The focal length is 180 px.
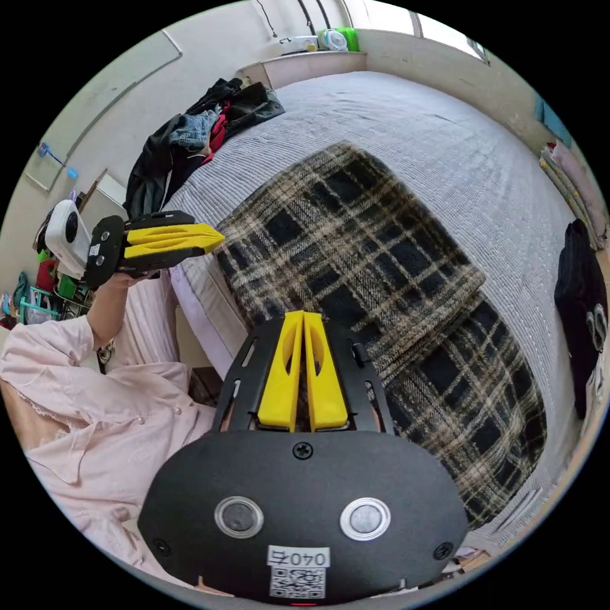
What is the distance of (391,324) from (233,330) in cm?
19.6

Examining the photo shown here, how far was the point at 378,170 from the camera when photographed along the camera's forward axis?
0.542 ft

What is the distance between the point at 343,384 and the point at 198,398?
1.539 feet

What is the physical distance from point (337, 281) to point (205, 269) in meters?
0.212

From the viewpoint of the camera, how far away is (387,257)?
0.565 feet

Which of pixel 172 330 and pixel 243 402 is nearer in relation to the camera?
pixel 243 402

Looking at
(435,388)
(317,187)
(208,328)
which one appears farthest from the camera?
(208,328)

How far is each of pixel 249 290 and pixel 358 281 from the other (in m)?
0.119

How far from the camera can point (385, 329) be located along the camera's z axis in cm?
17.0

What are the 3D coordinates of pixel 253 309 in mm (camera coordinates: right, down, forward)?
(-56, -3, 187)

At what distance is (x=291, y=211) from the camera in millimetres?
198

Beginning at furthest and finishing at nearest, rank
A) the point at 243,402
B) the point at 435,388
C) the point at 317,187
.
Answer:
the point at 317,187 → the point at 435,388 → the point at 243,402

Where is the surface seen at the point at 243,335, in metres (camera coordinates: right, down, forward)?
(-0.082, 0.032, 0.224)

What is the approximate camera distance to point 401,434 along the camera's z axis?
142mm

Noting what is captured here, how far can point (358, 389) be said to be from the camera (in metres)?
0.068

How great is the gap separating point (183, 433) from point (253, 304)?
32.8 centimetres

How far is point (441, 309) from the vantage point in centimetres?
15.3

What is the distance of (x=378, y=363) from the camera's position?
16.2 centimetres

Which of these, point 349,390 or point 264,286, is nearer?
point 349,390

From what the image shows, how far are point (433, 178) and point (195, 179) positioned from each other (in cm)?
53.2

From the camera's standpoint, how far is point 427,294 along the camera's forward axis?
161 mm

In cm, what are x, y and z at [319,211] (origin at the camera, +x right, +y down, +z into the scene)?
(1.7, -11.8, 19.1)
